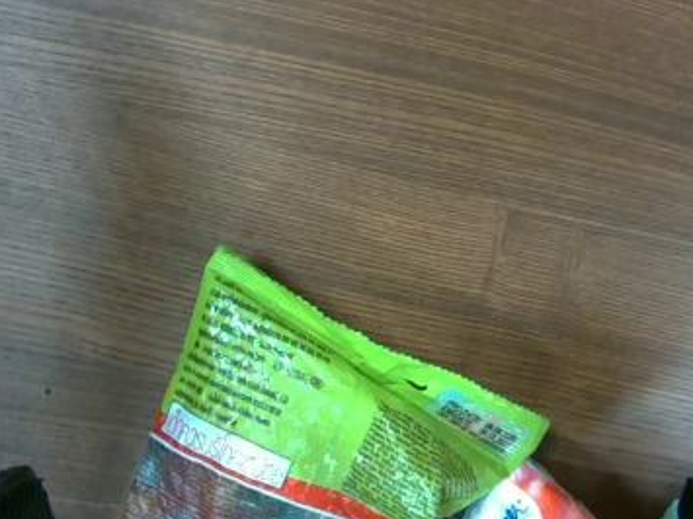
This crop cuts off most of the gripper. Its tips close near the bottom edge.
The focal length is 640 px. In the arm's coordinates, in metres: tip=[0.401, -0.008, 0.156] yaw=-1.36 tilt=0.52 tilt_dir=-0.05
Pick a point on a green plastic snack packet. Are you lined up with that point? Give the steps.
Green plastic snack packet: at (330, 441)
Going straight down, the gripper lands at: (310, 388)
Offset right in the image ~ 0.008 m
Offset up in the image ~ -0.018 m
Image right, in the arm's axes = (cos(yaw), sin(yaw)) = (cos(-1.36), sin(-1.36)) = (0.209, -0.978)
Image up, in the arm's axes = (-sin(yaw), cos(yaw)) = (0.978, 0.209)
Move = offset right * image right + offset up * image up = 0.008 * (0.209, -0.978) + (-0.018) * (0.978, 0.209) = (-0.016, -0.012) m
Target = tip + move = (0.401, -0.008) + (-0.016, -0.012) = (0.385, -0.020) m
Distance to move = sqrt((-0.016)**2 + (-0.012)**2) = 0.02000 m
Lined up (within 0.02 m)? 0.02000 >= 0.02, so no
